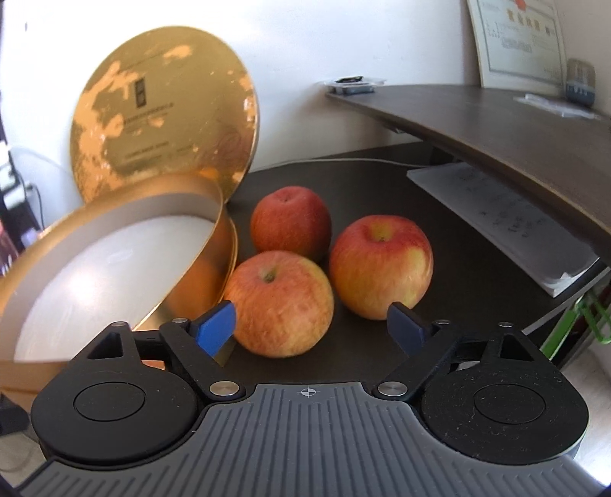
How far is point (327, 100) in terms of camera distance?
1.609 ft

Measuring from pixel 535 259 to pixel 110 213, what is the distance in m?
0.574

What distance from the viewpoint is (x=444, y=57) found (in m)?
0.467

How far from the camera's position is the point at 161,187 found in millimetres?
364

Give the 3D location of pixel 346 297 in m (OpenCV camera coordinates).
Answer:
(0.025, 0.039, 0.203)

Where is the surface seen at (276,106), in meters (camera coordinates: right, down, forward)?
(-0.066, -0.250, 0.480)

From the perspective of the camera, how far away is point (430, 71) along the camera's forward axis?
0.483 metres

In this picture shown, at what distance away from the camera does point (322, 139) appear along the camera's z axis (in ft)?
1.740

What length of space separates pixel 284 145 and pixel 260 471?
53.9 centimetres

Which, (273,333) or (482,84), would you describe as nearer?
(273,333)

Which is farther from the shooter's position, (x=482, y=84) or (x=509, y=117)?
(x=482, y=84)

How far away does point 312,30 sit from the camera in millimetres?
410

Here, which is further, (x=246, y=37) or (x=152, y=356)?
(x=246, y=37)

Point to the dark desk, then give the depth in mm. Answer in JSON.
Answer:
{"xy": [382, 191], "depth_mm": 393}

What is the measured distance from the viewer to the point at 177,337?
0.259 ft

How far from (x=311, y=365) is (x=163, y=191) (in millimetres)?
319

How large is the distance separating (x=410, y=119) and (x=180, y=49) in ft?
1.184

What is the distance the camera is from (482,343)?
0.073 metres
